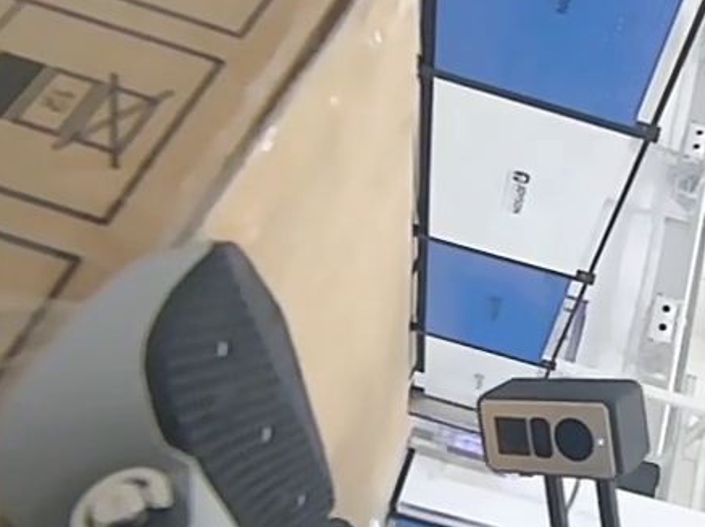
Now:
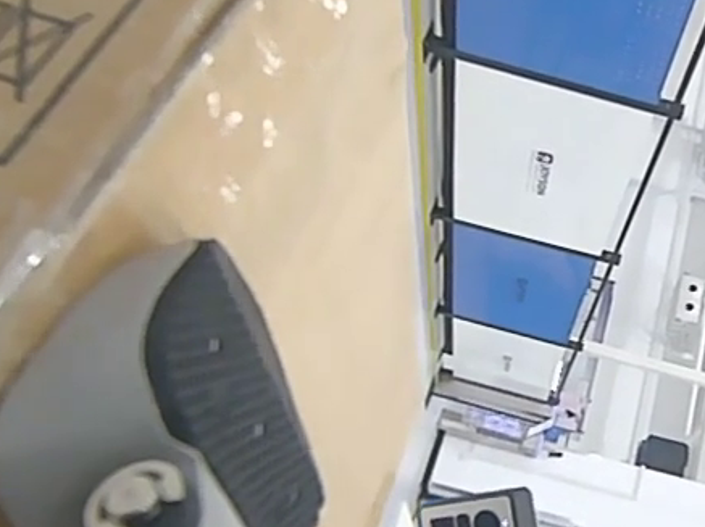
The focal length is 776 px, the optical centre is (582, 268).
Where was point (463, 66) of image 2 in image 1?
[442, 85]
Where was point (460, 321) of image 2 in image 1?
[433, 338]
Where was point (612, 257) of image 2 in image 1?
[586, 276]
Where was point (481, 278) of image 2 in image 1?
[455, 295]
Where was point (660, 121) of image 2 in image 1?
[636, 143]
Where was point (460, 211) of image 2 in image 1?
[436, 229]
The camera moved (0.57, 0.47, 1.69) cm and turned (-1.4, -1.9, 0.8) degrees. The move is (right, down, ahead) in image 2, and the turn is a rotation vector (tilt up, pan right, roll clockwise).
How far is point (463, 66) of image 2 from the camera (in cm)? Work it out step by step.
Same point in image 1: (442, 85)
Lens distortion: small
With the camera's turn undone = (442, 85) rotated by (1.4, 1.9, -0.8) degrees = (465, 68)
Parallax in x = 465 − 463 = 2 px, too small to triangulate
Depth ≈ 330.8 cm
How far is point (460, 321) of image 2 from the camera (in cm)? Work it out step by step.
Same point in image 1: (433, 338)
Lens distortion: small
With the camera's turn undone = (433, 338) rotated by (1.4, 1.9, -0.8) degrees = (461, 320)
Parallax in x = 461 − 460 = 1 px, too small to triangulate
Depth ≈ 510.3 cm
